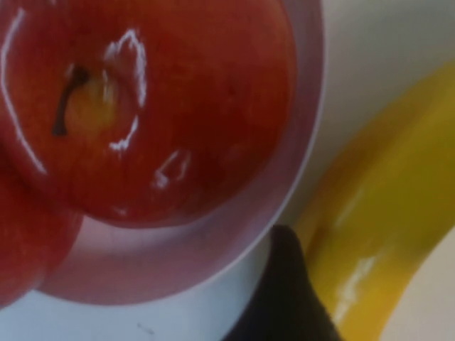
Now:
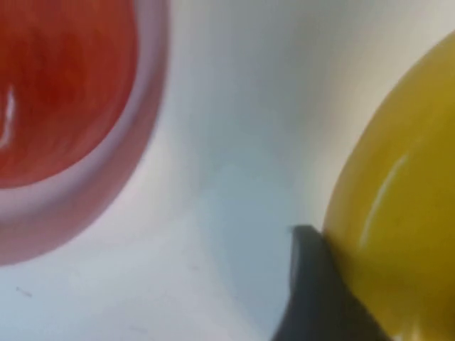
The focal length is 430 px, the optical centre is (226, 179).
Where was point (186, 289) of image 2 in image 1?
hidden
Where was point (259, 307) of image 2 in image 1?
out of view
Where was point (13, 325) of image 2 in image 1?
out of view
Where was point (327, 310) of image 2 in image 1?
on the gripper
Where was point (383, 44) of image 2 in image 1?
out of view
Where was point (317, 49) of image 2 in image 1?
out of view
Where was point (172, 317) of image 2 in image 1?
out of view
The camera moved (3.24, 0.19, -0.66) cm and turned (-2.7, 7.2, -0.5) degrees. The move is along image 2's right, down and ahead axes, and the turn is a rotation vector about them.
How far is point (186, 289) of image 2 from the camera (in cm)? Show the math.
Match in image 1: hidden, so can't triangulate
Depth by eye: about 20.3 cm
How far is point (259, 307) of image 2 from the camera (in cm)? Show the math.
Match in image 1: out of view, so can't triangulate
Depth by eye: about 19.9 cm
